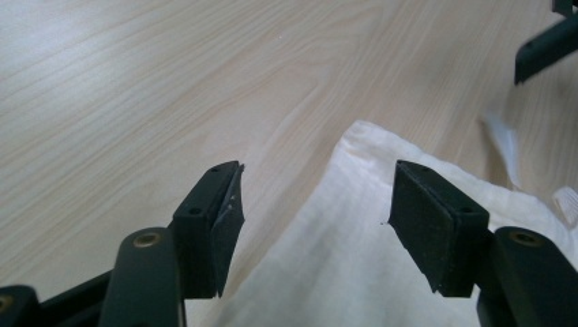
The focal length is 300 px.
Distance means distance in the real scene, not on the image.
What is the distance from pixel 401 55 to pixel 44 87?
0.247m

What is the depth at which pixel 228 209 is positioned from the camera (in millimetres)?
85

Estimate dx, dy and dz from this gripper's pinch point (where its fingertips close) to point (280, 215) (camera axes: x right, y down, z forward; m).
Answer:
(-0.015, 0.021, 0.040)

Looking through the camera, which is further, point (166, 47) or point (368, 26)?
point (368, 26)

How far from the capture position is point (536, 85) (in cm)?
24.8

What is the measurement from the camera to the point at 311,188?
163 mm

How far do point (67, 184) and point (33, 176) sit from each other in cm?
1.7

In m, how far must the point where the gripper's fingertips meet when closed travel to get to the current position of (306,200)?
0.048

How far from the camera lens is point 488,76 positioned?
242mm

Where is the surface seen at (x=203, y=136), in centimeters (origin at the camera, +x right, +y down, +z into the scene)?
(-4.8, -1.5, 17.0)

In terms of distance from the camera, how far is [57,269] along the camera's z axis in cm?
12.5

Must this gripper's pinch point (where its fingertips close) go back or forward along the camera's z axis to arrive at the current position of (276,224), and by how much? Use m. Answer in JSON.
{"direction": "forward", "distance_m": 0.037}

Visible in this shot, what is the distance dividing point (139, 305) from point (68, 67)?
189 mm

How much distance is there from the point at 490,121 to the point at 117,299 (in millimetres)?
247

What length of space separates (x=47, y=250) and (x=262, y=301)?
0.318 ft

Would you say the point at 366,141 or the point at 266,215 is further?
the point at 366,141

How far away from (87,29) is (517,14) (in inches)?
15.67

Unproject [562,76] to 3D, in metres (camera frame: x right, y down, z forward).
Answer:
(0.244, -0.077, 0.261)

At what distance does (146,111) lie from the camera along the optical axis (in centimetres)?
17.3

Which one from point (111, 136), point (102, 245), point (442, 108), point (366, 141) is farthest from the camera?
point (442, 108)

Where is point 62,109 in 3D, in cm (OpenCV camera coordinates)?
(-12.7, -3.0, 16.4)

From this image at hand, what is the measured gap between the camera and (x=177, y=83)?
187mm

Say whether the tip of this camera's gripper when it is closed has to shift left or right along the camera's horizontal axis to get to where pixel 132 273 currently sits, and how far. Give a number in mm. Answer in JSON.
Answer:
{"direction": "left", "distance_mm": 41}

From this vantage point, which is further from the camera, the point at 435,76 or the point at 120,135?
the point at 435,76

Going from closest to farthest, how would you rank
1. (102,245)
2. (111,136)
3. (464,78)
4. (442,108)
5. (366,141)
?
(102,245)
(111,136)
(366,141)
(442,108)
(464,78)

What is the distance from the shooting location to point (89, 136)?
15.9 centimetres

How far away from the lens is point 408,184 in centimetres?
9.0
